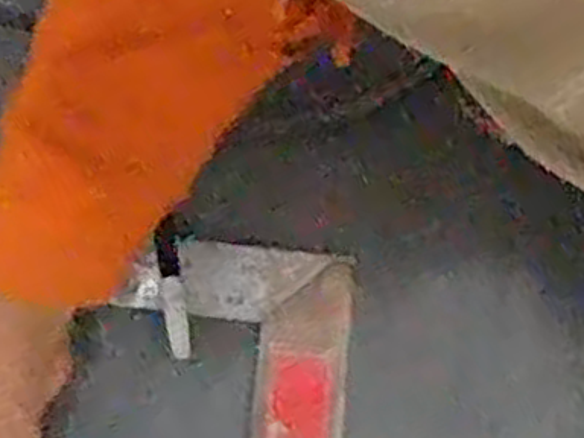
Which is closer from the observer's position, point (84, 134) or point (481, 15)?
point (481, 15)

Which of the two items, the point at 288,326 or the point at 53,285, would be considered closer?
the point at 53,285

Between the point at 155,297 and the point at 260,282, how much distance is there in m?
0.050

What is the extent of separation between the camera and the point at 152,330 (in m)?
0.486

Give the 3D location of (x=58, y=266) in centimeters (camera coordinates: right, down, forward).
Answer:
(-8.2, 1.7, 37.0)

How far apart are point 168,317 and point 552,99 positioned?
31.1 centimetres

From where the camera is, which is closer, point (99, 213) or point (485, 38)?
point (485, 38)

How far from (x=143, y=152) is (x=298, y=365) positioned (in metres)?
0.162

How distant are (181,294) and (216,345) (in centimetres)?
2.9

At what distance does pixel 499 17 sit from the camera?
0.637 ft

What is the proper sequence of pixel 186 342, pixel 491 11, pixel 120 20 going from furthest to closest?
pixel 186 342 > pixel 120 20 > pixel 491 11

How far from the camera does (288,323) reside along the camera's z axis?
49.6 cm

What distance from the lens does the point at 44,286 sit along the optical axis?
1.212 feet

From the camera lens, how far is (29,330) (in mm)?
372

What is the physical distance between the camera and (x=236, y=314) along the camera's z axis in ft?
1.635

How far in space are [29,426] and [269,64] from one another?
156 mm

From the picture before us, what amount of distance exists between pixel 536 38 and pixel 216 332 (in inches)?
12.65

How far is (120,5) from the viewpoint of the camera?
1.096 ft

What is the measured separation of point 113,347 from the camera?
0.480 m

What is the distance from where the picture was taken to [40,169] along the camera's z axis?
0.352 metres

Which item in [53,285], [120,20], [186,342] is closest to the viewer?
[120,20]

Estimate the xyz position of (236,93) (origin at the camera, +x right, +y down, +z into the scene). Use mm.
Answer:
(-19, -43, 367)

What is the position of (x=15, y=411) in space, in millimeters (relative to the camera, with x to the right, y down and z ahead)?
(-99, 69, 376)
